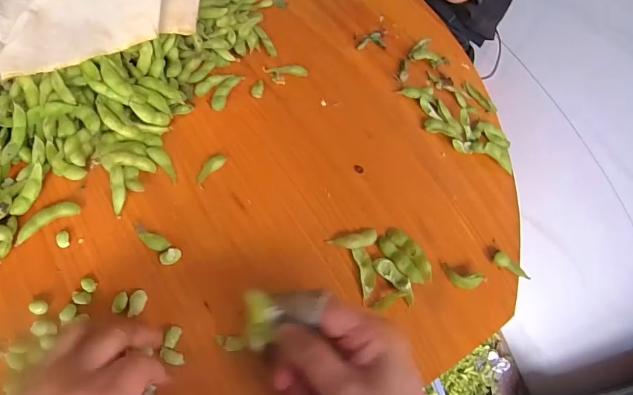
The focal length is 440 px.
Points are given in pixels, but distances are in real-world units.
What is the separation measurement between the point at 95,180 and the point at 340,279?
8.61 inches

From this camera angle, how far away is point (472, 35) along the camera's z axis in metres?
0.856

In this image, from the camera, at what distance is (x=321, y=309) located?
26.4cm

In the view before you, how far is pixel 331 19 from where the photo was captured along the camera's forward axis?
1.723 feet

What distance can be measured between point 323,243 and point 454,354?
14.8cm

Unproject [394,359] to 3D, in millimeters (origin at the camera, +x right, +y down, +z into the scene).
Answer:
(48, 88, 237)

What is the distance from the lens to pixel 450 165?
1.459 ft

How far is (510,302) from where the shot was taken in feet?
1.282

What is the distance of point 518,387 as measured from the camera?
124.3 cm

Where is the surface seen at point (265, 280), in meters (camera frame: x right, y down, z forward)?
(-0.039, 0.063, 0.331)

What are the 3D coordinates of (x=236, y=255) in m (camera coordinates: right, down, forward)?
(-0.062, 0.045, 0.334)

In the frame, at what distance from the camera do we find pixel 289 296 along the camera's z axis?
0.271 m

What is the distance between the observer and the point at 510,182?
1.520 ft

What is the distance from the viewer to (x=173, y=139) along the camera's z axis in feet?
1.226
